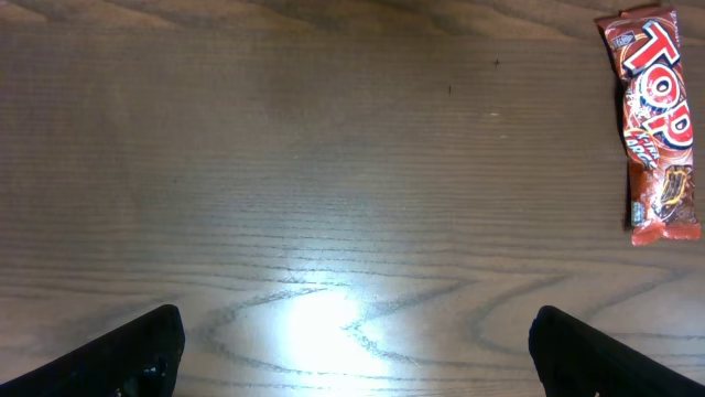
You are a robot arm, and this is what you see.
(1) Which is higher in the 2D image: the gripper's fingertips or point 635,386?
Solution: the gripper's fingertips
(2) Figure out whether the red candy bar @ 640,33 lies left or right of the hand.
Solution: right
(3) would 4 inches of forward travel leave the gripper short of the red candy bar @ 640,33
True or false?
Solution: true
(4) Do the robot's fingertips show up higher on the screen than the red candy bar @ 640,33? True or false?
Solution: false
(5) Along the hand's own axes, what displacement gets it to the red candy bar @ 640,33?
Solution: 7.7 inches to the right, then 2.7 inches up, then 7.8 inches forward
